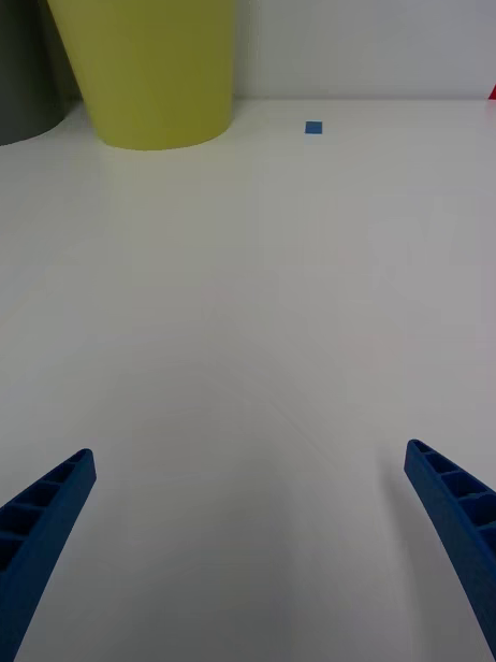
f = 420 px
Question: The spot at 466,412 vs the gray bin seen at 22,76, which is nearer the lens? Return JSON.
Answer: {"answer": "spot at 466,412"}

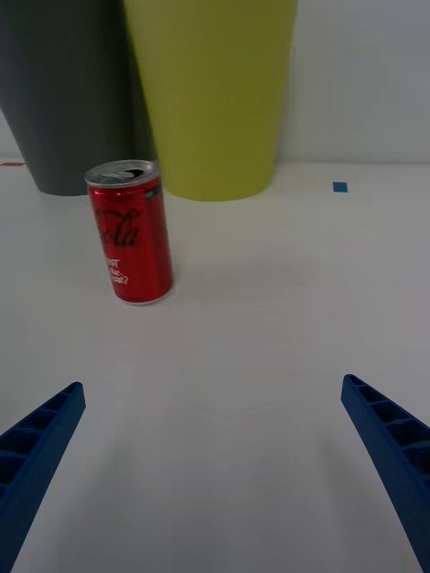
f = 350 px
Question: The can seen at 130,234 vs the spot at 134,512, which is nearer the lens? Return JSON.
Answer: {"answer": "spot at 134,512"}

